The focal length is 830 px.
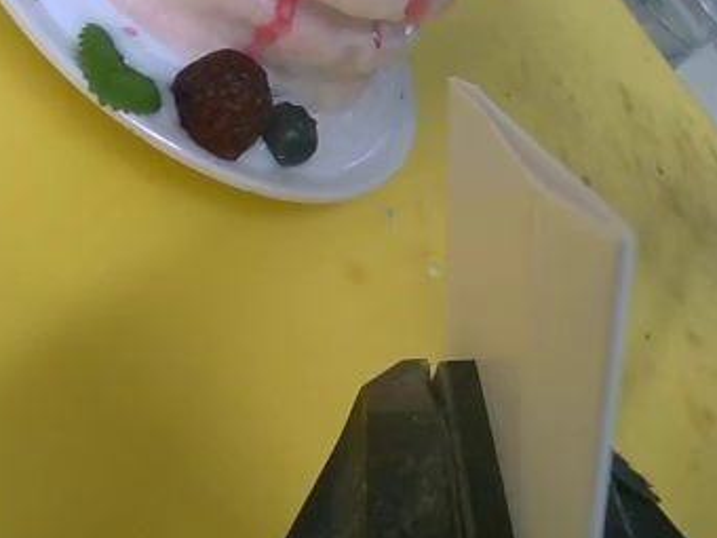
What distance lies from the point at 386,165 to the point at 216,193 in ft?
0.141

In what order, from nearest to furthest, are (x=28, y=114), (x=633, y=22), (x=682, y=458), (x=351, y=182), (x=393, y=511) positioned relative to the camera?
(x=393, y=511) < (x=28, y=114) < (x=351, y=182) < (x=682, y=458) < (x=633, y=22)

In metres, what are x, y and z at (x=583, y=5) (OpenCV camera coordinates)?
(0.105, -0.123, 0.391)

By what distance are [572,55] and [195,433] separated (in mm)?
270

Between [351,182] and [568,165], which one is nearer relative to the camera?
[351,182]

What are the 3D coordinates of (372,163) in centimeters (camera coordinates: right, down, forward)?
(0.3, -2.4, 18.8)

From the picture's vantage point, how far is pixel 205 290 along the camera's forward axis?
0.151 meters

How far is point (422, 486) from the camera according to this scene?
6.5cm

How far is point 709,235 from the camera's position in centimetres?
35.0

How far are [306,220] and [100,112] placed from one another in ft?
0.154

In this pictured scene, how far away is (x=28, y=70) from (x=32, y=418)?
68 millimetres

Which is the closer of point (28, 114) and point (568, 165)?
point (28, 114)

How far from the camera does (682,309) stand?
29.0 centimetres

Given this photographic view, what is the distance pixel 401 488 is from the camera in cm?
6.5

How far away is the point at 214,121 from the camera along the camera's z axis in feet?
0.492

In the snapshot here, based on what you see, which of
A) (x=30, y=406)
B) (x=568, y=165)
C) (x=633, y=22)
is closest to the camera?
(x=30, y=406)

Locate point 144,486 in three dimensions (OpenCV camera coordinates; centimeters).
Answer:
(-3.1, 3.2, 12.1)

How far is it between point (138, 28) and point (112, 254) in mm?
44

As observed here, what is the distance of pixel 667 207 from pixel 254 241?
8.61 inches

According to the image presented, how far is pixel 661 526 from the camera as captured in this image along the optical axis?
0.067m

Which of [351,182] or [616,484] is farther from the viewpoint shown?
[351,182]

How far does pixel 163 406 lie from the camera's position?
0.428ft

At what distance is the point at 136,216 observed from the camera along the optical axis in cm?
15.0
